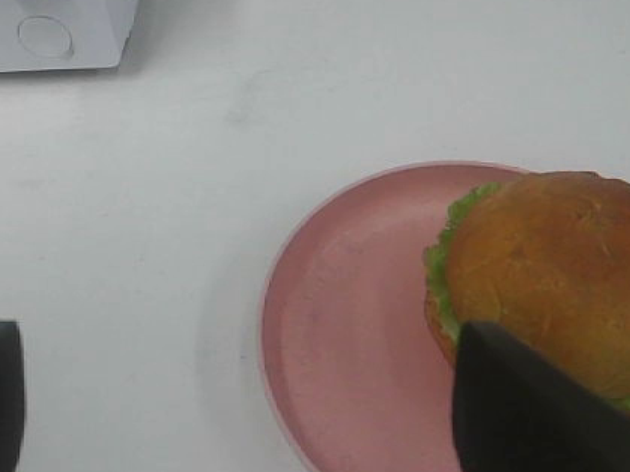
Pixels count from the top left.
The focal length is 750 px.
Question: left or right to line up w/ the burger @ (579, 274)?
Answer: Right, no doubt.

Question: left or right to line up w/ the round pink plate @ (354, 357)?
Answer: Right, no doubt.

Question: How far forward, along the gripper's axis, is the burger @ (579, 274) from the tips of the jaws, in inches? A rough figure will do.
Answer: About 6 inches along the axis.

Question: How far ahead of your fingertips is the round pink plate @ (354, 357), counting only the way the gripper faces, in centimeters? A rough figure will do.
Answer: 22 centimeters more.

